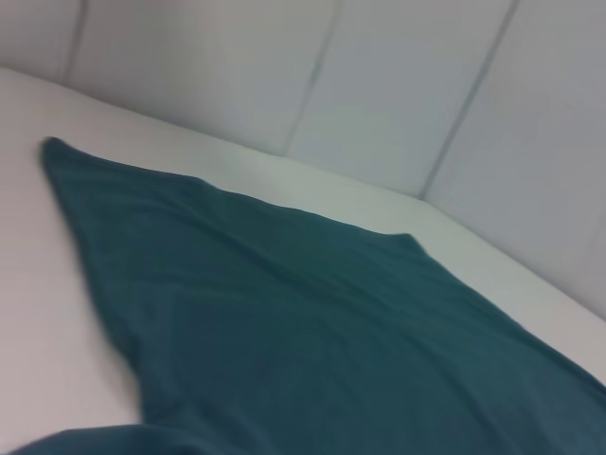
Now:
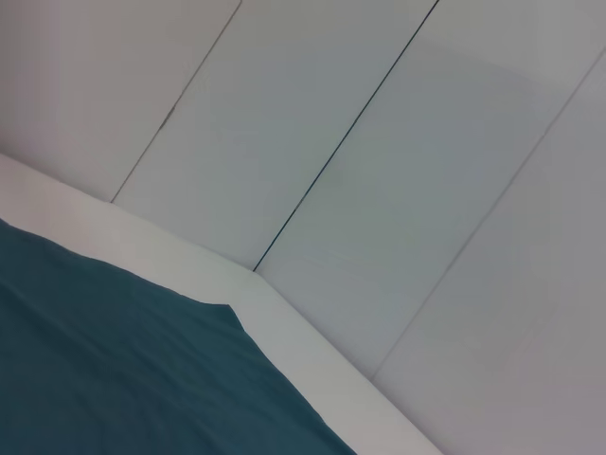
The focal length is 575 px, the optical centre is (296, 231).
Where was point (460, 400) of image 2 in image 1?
out of view
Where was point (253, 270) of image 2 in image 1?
[419, 198]
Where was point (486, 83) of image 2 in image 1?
out of view
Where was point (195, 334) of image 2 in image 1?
[387, 262]
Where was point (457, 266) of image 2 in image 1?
out of view
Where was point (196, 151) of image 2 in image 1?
[350, 92]
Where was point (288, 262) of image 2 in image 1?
[454, 185]
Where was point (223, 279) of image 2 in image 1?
[395, 210]
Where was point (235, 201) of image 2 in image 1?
[393, 134]
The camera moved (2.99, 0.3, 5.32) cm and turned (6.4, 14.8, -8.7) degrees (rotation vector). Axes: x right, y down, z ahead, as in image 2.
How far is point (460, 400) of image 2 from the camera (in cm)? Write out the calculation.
In image 1: out of view, so can't triangulate
Estimated depth ≈ 94.3 cm
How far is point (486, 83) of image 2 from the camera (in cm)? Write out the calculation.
In image 1: out of view, so can't triangulate
Estimated depth ≈ 112.7 cm
